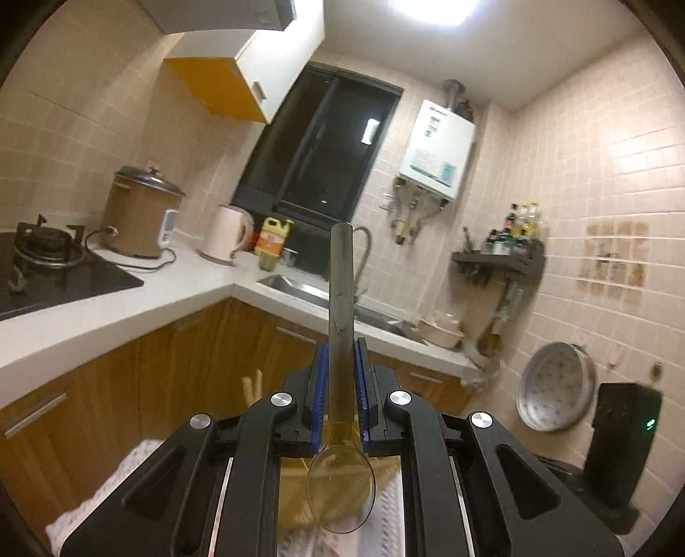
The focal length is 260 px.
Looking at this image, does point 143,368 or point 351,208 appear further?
point 351,208

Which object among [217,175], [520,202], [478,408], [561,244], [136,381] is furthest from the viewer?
[217,175]

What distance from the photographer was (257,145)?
4.690 ft

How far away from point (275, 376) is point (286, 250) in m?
0.777

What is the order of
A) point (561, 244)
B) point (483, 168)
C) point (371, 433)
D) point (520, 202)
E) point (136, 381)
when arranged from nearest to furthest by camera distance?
point (371, 433)
point (136, 381)
point (561, 244)
point (520, 202)
point (483, 168)

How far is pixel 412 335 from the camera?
113.5 cm

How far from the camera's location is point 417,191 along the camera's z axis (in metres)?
1.354

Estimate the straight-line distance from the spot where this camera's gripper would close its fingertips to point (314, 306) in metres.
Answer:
0.848

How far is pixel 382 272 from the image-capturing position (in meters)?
1.462

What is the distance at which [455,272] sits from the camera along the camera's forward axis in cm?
128.9

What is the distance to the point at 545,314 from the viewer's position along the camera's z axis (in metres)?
0.719

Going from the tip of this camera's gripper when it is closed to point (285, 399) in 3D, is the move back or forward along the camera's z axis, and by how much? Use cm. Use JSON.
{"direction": "back", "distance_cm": 5.2}

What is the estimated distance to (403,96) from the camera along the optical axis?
4.402 feet

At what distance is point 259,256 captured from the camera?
4.564ft

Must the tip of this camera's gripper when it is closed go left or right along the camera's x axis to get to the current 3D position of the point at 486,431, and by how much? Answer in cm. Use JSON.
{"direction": "right", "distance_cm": 4.2}

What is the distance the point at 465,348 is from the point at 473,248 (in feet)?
1.644

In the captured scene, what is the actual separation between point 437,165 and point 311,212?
760 millimetres

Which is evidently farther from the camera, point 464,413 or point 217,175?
point 217,175

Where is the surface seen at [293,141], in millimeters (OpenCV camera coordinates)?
(-300, -874, 1432)

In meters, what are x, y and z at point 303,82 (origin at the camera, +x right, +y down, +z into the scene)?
(-0.264, -1.361, 1.381)

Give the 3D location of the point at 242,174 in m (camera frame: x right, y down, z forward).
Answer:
(-0.614, -0.670, 1.434)

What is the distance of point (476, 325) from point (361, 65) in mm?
1743

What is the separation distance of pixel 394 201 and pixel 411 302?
583 mm

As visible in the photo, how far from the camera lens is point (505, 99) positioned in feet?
3.707

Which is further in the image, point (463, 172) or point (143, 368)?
point (463, 172)

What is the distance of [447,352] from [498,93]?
159.0cm

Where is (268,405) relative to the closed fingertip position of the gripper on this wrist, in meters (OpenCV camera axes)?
(-0.023, 0.004, -0.055)
